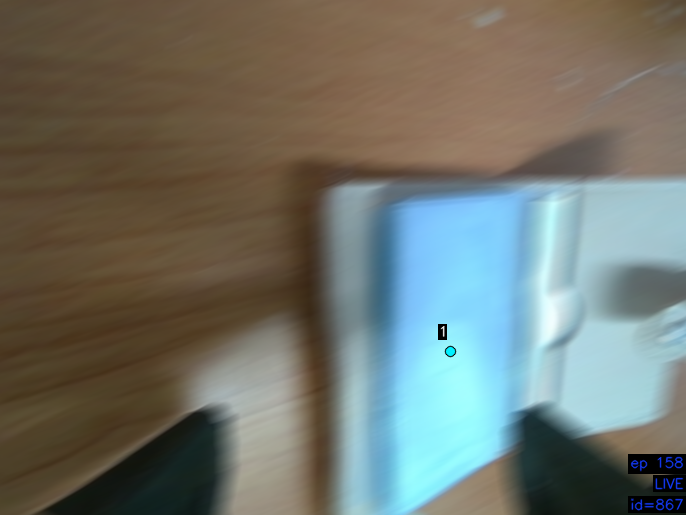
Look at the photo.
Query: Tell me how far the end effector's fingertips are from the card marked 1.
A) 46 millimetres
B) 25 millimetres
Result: A) 46 millimetres
